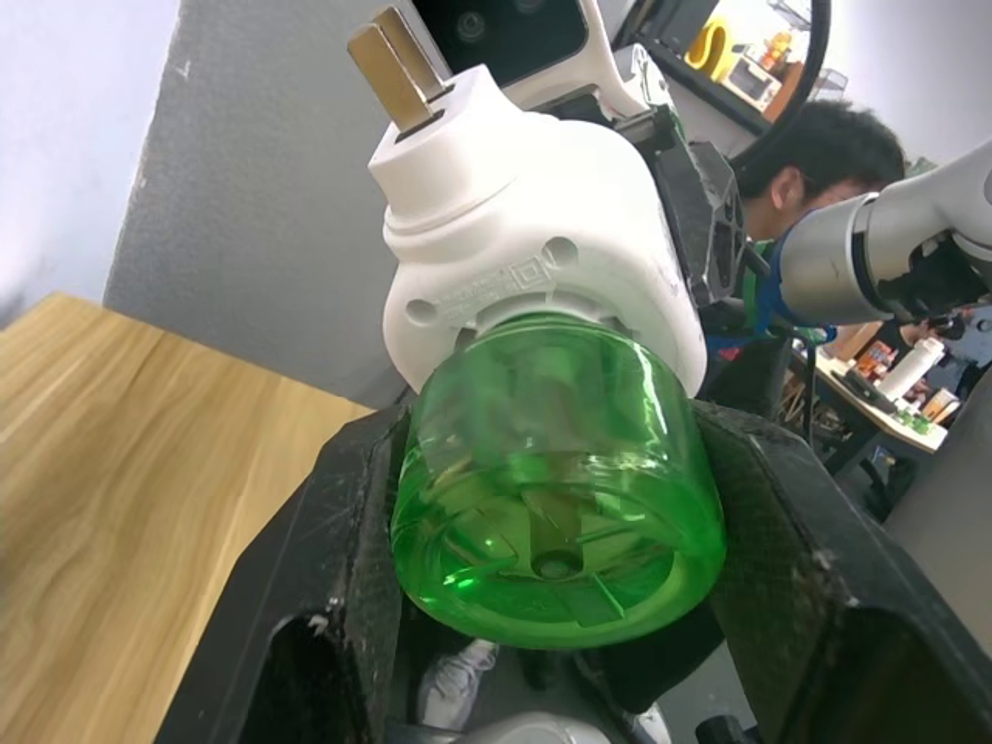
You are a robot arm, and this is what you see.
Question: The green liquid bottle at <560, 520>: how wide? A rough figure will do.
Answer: 4 cm.

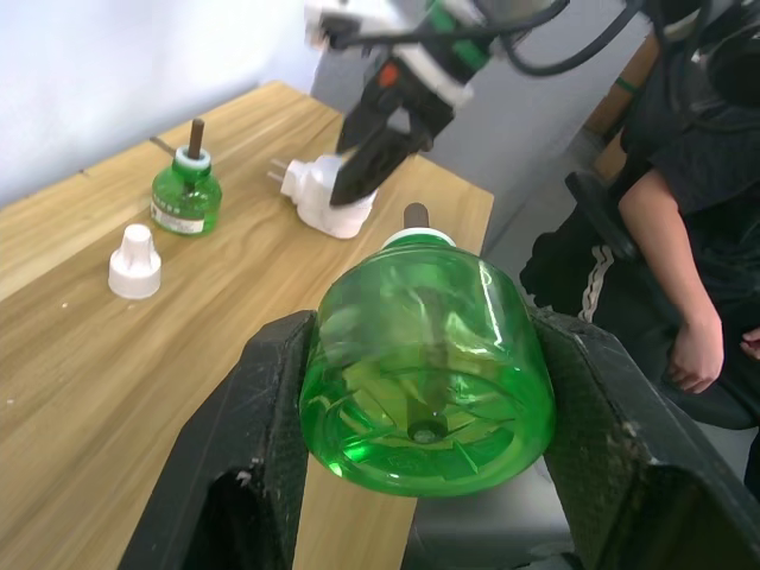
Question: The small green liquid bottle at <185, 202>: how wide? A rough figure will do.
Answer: 4 cm.

